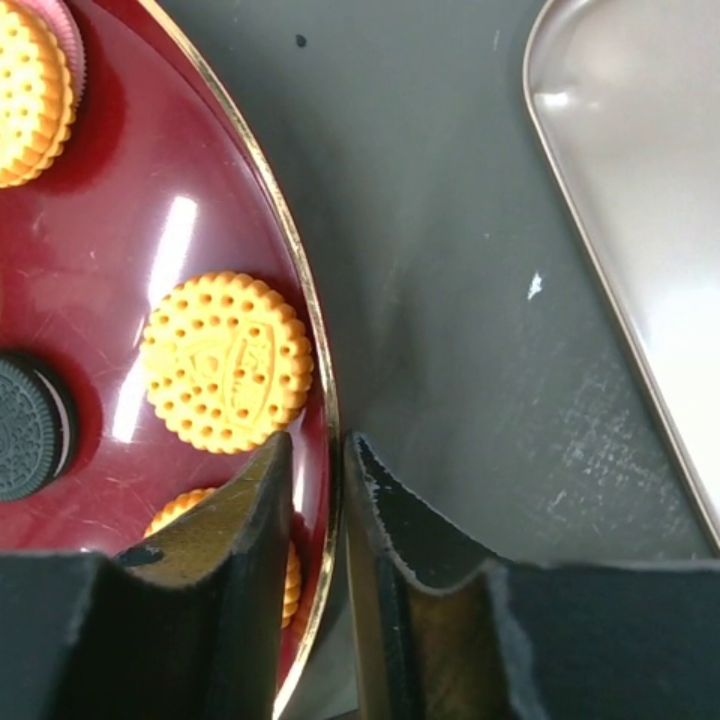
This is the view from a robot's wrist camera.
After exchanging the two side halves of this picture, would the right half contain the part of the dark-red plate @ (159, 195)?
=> Yes.
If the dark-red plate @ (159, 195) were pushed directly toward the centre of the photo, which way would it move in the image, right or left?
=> Right.
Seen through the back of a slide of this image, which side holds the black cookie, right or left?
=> Right.
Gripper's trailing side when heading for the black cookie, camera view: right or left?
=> Right.
